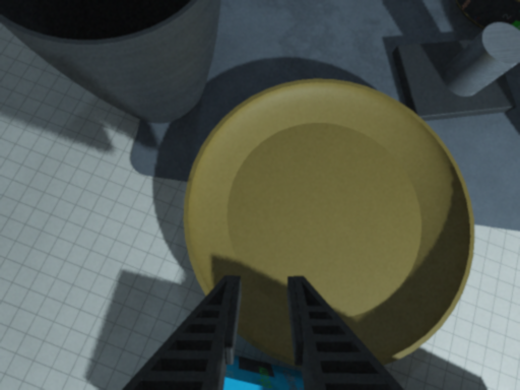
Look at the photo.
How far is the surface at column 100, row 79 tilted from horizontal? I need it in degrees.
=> about 83 degrees
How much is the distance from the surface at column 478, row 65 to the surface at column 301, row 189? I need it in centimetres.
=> about 14 cm
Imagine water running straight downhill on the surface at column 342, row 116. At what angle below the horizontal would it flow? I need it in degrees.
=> about 23 degrees
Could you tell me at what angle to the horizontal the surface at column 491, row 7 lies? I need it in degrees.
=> about 90 degrees
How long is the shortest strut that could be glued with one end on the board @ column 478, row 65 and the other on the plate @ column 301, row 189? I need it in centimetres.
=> about 1 cm
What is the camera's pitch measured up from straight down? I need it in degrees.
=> about 13 degrees
